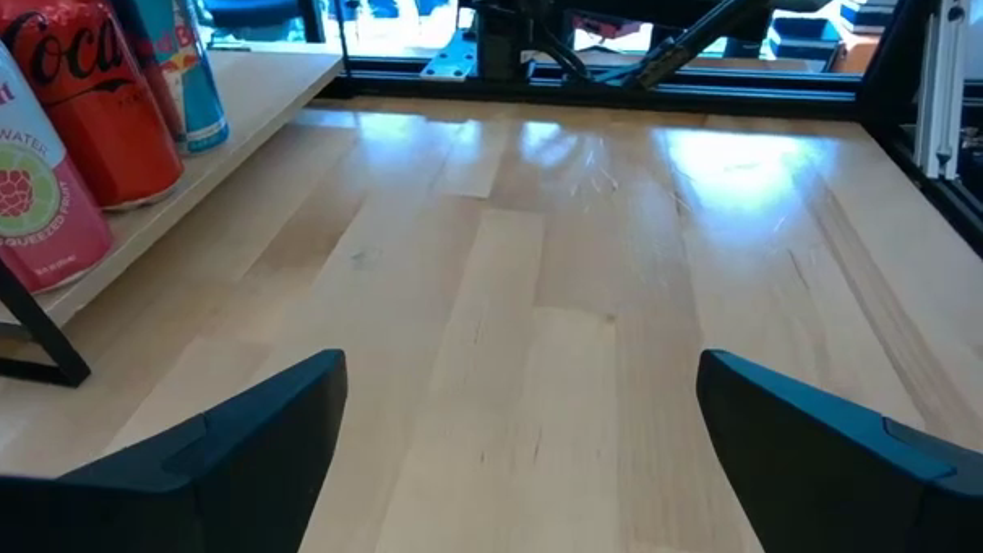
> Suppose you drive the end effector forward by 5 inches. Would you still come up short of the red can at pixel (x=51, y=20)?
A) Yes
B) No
A)
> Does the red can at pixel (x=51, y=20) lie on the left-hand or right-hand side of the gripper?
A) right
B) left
B)
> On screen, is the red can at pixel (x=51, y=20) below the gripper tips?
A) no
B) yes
A)
